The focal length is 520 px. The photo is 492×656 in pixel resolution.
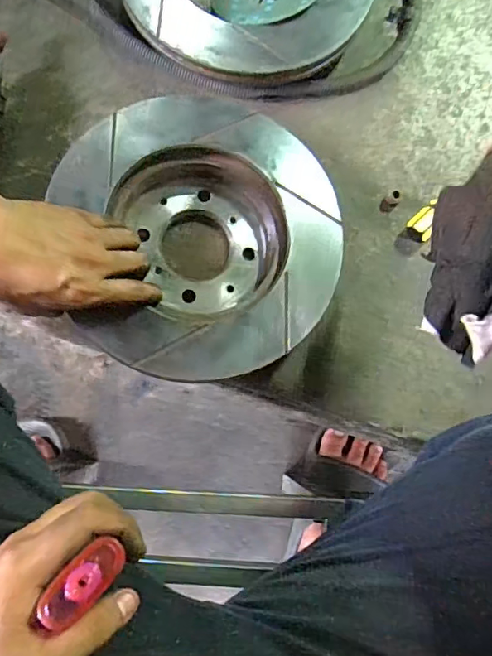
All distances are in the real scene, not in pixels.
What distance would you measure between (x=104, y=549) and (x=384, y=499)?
0.709 ft

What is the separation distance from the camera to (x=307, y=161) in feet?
1.57

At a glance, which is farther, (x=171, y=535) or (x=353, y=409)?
(x=171, y=535)

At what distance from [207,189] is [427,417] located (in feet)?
0.98

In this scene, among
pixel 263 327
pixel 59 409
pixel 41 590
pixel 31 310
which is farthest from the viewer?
pixel 59 409

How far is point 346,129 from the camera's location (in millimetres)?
532

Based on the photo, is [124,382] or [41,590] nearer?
[41,590]

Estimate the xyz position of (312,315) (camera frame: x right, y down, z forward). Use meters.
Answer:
(0.058, -0.010, 0.454)

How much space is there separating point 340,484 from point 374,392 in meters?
0.22

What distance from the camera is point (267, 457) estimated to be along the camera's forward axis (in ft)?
2.31

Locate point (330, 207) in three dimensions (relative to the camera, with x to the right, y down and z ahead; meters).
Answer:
(0.076, -0.109, 0.473)

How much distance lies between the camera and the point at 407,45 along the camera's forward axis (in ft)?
1.81

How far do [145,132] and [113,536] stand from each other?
33.4 cm

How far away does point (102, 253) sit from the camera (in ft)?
1.29

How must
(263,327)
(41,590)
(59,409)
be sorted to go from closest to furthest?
(41,590), (263,327), (59,409)

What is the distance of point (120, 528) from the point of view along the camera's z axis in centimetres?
27.5

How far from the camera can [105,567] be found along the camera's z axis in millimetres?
260

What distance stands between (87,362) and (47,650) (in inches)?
18.87

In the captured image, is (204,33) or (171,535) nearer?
(204,33)

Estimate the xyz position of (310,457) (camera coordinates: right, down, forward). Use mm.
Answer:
(84, 170, 685)

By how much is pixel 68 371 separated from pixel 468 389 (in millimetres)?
488

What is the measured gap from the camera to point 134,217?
1.564 ft

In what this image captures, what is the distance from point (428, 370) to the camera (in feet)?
1.62
